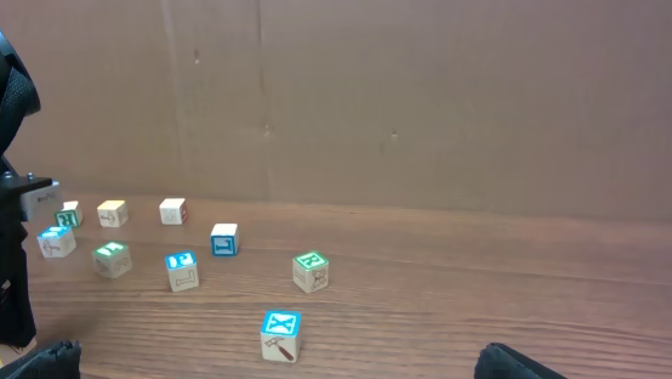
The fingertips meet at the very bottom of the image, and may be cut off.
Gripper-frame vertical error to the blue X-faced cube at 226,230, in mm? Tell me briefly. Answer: The gripper should go 148 millimetres down.
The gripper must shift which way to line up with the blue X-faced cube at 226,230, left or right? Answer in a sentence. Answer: With respect to the fingers, the blue X-faced cube at 226,230 is located on the left.
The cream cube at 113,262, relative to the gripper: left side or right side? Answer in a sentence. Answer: Horizontally, the cream cube at 113,262 is offset from the gripper to the left.
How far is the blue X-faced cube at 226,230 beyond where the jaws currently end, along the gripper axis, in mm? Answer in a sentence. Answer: Depth-wise, along the approach, the blue X-faced cube at 226,230 lies in front of the fingers by 369 millimetres.
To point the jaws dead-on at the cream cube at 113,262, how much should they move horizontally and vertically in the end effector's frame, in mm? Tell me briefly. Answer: You'd move 205 millimetres left and 165 millimetres down.
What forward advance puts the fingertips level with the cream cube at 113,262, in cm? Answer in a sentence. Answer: Projected onto the approach axis, the distance from the fingertips to the cream cube at 113,262 comes to 31.7 centimetres.
